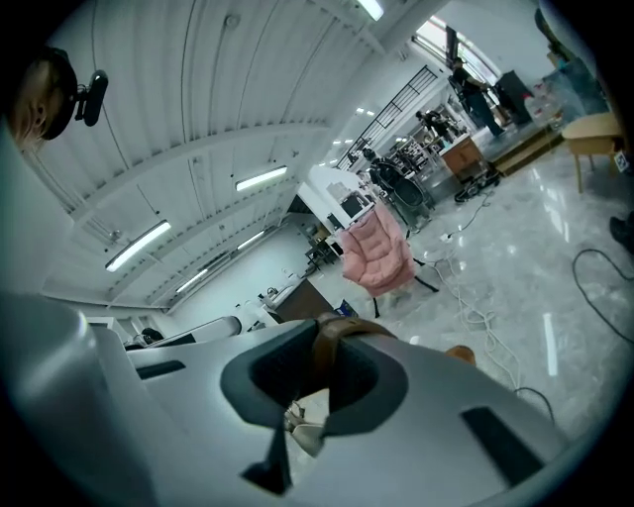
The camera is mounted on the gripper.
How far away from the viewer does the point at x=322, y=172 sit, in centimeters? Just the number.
430.5
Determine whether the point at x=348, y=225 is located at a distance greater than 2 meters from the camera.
Yes
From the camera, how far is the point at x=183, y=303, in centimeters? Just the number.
339.7
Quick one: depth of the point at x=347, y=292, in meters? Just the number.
2.348
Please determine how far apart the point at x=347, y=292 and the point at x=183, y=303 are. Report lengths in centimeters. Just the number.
461.2
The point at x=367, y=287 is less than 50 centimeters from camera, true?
No
